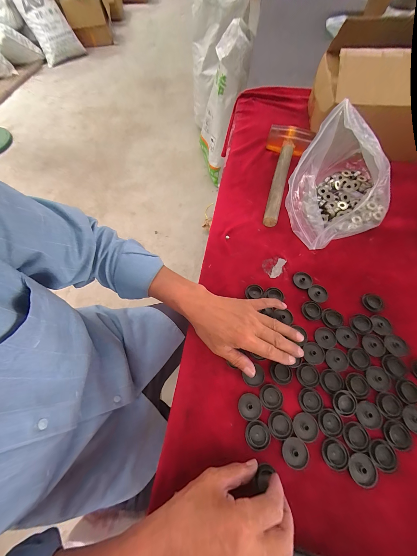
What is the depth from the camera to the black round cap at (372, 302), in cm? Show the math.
Opposite edges: (361, 303), (384, 303)
Actual span across the view ≈ 3.9 cm
Apparent span = 384 - 361 = 23 px
Focal length ≈ 210 px
Depth = focal length · actual span / apparent span = 210 · 3.9 / 23 = 35.6 cm
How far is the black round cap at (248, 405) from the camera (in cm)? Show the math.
Opposite edges: (249, 393), (249, 421)
Actual span across the view ≈ 4.1 cm
Apparent span = 421 - 393 = 28 px
Depth = focal length · actual span / apparent span = 210 · 4.1 / 28 = 30.7 cm
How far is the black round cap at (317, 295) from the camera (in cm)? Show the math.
Opposite edges: (308, 294), (327, 294)
Actual span across the view ≈ 3.5 cm
Apparent span = 327 - 308 = 19 px
Depth = focal length · actual span / apparent span = 210 · 3.5 / 19 = 38.7 cm
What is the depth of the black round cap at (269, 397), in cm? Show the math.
Opposite edges: (271, 384), (271, 410)
Actual span across the view ≈ 3.8 cm
Apparent span = 410 - 384 = 26 px
Depth = focal length · actual span / apparent span = 210 · 3.8 / 26 = 30.7 cm
